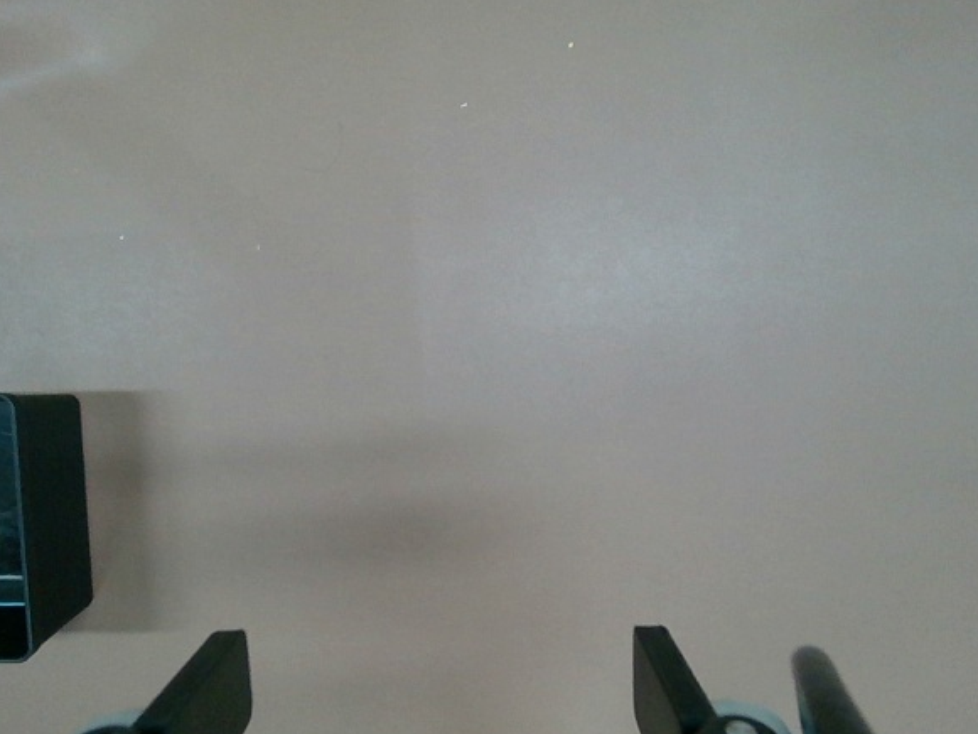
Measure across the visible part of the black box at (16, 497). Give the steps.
True span ≈ 24.0 cm
Edges: (16, 395), (16, 660)
Span in the image = 660 - 395 = 265 px
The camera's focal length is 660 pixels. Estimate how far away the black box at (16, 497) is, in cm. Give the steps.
Distance = focal length · true span / span in the image = 660 · 24.0 / 265 = 59.8 cm
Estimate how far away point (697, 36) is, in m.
0.598
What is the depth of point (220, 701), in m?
0.133
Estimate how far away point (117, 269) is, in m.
0.642
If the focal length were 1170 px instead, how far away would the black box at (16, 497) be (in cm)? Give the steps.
Distance = focal length · true span / span in the image = 1170 · 24.0 / 265 = 106.0 cm
